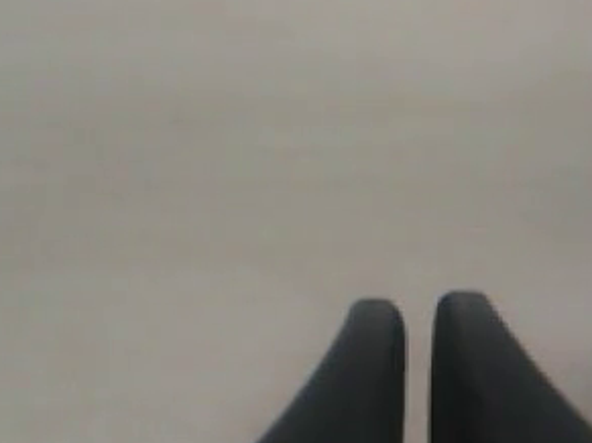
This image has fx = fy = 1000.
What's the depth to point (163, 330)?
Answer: 40 centimeters
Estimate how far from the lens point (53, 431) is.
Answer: 37 centimeters
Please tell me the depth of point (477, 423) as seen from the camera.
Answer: 9 centimeters
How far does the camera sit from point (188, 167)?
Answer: 49 centimeters
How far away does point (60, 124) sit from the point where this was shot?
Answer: 52 centimeters
